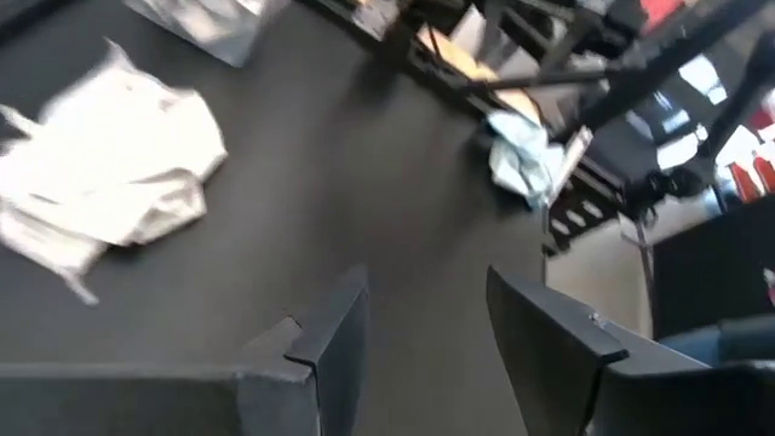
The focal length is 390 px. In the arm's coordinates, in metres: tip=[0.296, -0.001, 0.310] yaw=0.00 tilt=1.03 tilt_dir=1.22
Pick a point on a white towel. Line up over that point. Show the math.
White towel: pixel (105, 170)
Where the gripper would land: (222, 419)
Error right in the picture ≈ -0.148 m
Error up in the picture ≈ 0.178 m
Picture right, in the arm's axes = (cos(yaw), sin(yaw)) = (cos(0.00), sin(0.00)) = (1.000, 0.000)
Picture up, in the arm's axes = (-sin(yaw), cos(yaw)) = (0.000, 1.000)
Move = error right · picture right + error up · picture up = -0.148 · (1.000, 0.000) + 0.178 · (0.000, 1.000) = (-0.148, 0.178) m
Goal = tip + move = (0.296, -0.001) + (-0.148, 0.178) = (0.148, 0.177) m
Distance to move = √((-0.148)² + 0.178²) = 0.231 m
Lined up before the move (within 0.02 m)? 0.231 ≥ 0.02, so no
